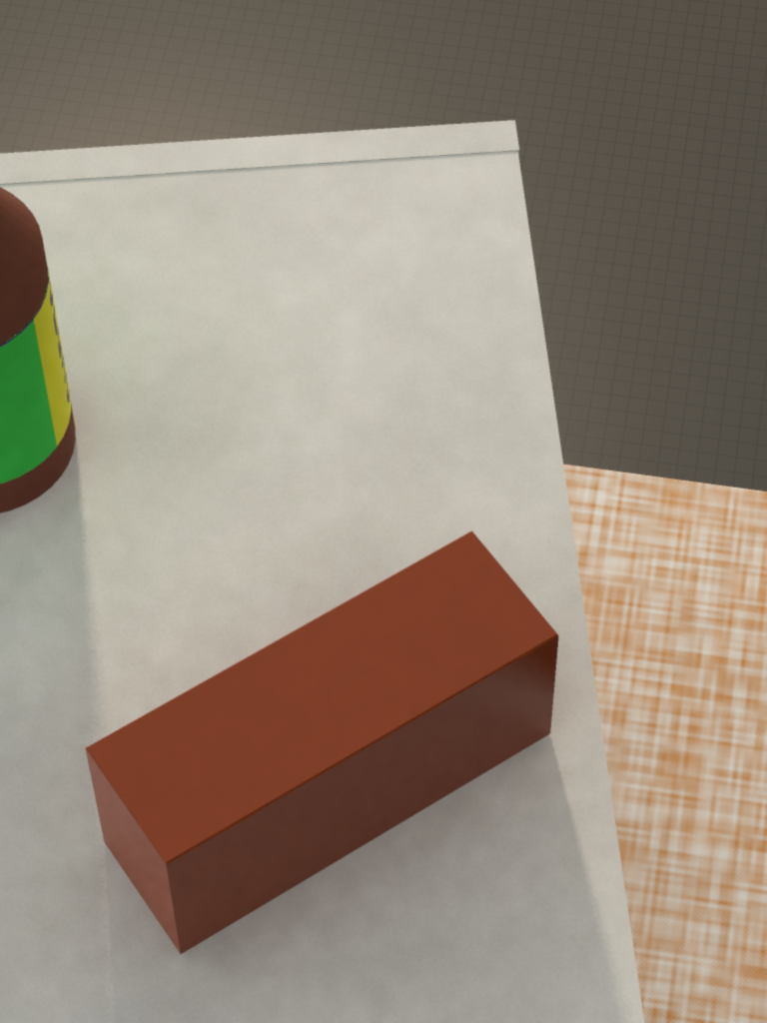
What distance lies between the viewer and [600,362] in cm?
209.0

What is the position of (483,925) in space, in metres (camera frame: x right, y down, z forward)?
(0.027, 0.113, 0.736)

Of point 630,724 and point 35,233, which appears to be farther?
point 630,724

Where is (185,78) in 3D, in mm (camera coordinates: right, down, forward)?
(-167, -365, 2265)

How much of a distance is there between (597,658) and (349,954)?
1.574ft

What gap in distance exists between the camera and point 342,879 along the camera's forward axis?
74.4 centimetres

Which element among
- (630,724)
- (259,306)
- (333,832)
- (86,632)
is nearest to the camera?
(333,832)

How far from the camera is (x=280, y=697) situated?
71.4 cm

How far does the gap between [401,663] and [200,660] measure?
0.087 m

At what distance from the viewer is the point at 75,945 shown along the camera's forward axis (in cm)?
73.3

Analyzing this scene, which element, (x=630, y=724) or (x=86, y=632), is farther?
(x=630, y=724)

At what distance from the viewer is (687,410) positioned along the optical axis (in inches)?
81.22

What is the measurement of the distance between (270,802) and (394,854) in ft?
0.210

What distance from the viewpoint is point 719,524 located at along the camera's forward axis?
1236 millimetres

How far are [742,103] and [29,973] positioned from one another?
5.360ft

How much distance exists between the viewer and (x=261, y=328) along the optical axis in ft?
2.803

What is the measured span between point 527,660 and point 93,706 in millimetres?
134

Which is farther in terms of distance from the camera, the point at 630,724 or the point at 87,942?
the point at 630,724

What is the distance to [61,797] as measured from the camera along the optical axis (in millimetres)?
759

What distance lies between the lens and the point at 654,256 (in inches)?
84.65

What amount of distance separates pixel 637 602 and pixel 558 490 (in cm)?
40.2

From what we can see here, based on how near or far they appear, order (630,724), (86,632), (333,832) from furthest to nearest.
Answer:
(630,724) > (86,632) > (333,832)

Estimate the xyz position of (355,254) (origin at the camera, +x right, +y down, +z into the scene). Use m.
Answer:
(-0.009, -0.083, 0.871)
